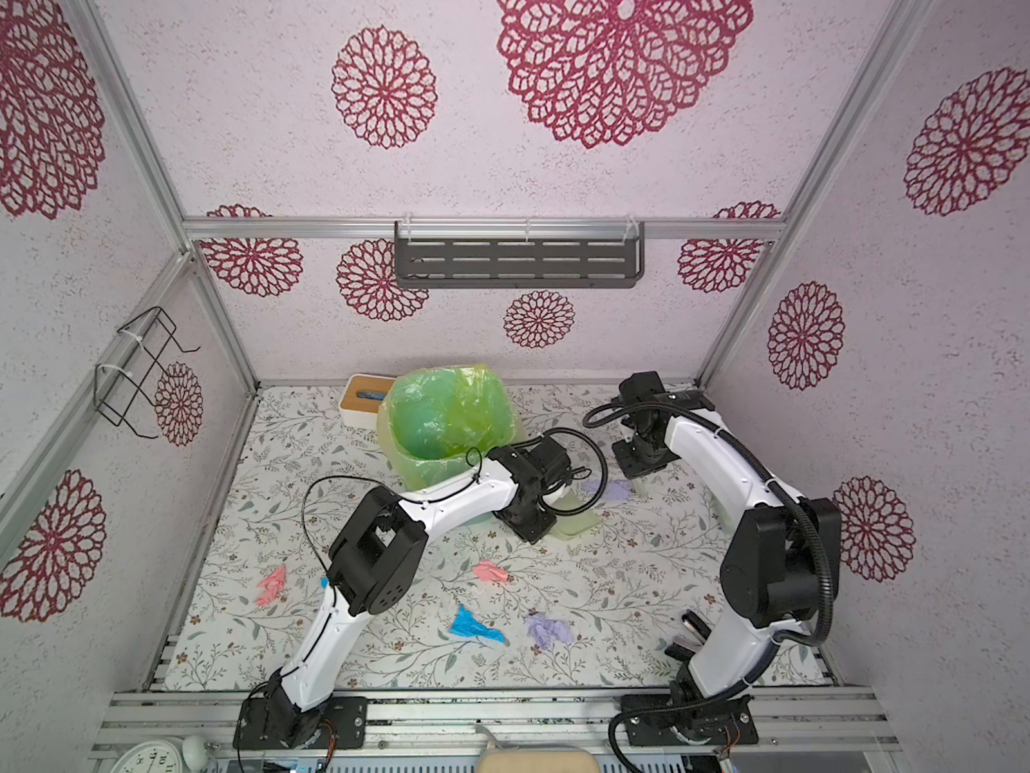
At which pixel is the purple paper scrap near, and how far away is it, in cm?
(545, 629), 83.7 cm
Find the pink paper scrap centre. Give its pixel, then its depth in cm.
(486, 570), 90.6 cm
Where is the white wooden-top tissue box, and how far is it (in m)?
(361, 397), 1.133 m
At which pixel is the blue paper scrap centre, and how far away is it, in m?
(464, 622), 0.859 m
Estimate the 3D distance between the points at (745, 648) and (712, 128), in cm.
82.7
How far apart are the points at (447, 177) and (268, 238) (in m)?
0.38
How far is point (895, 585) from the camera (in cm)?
75.2
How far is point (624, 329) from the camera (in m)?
1.16
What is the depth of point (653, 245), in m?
0.99
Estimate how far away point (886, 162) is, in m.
0.75
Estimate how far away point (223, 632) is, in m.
0.85
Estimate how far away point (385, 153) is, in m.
0.85
